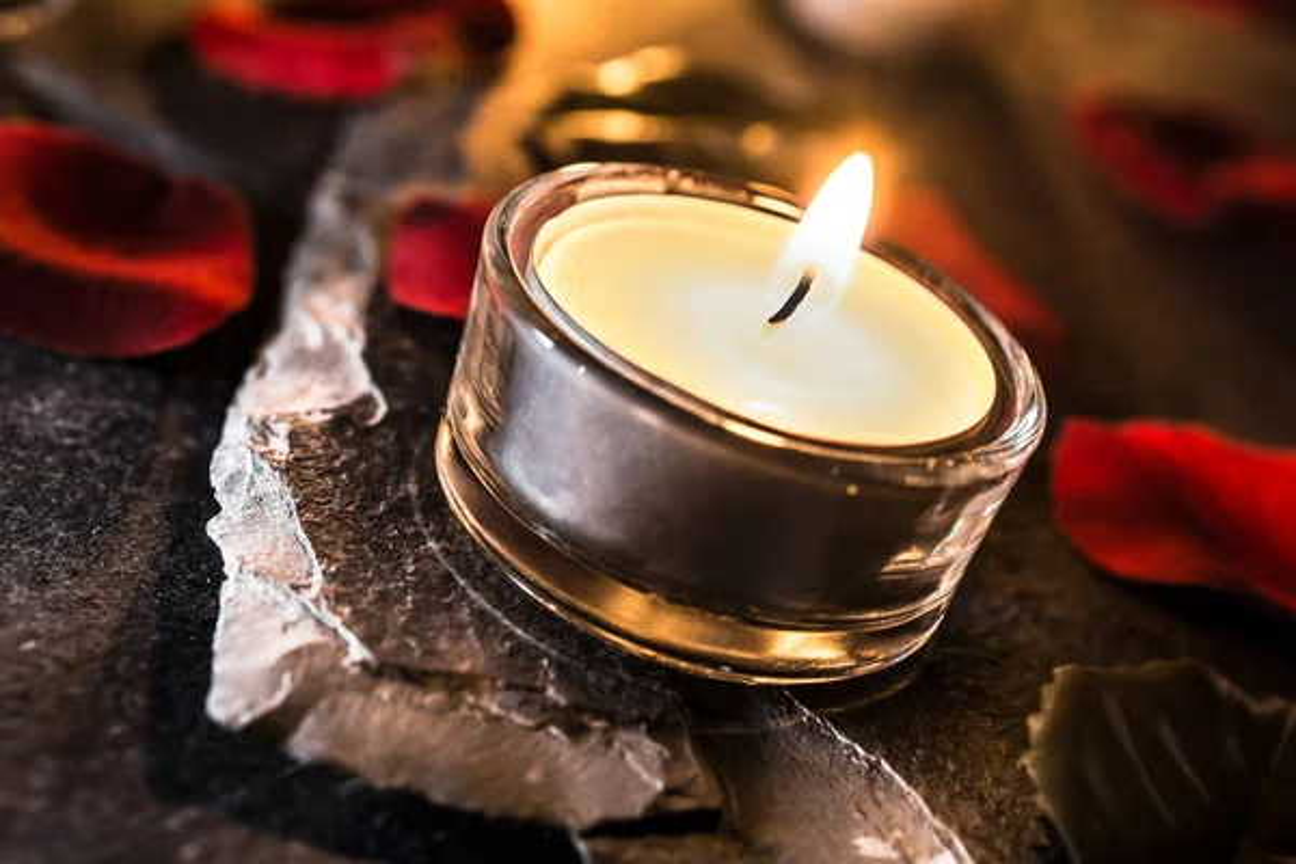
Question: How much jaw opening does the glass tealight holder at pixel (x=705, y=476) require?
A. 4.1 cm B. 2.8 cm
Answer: A

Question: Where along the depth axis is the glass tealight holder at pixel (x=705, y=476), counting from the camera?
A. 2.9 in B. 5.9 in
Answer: B

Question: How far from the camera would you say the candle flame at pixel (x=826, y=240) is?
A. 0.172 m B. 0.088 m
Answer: A

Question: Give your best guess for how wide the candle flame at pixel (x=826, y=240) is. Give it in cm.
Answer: 0.6 cm

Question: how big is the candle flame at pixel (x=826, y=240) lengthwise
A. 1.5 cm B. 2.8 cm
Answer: A

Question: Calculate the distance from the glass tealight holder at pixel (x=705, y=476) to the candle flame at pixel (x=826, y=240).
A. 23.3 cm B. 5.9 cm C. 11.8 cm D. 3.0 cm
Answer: D

